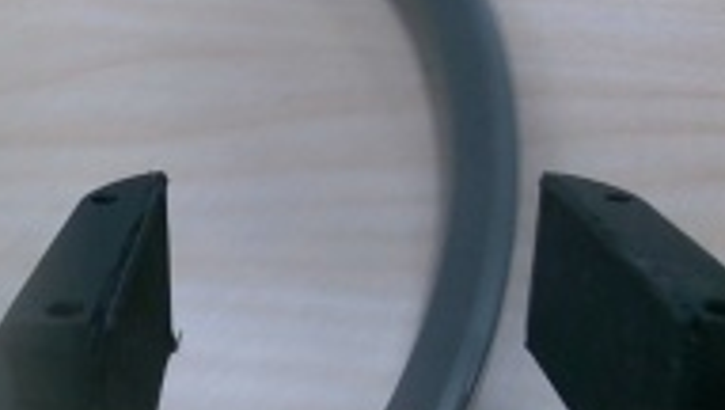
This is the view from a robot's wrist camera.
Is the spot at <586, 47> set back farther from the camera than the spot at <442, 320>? Yes.
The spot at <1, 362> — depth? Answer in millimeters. 68 millimetres.
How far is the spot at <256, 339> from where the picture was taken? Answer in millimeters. 159 millimetres.
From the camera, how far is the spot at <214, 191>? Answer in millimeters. 173 millimetres.
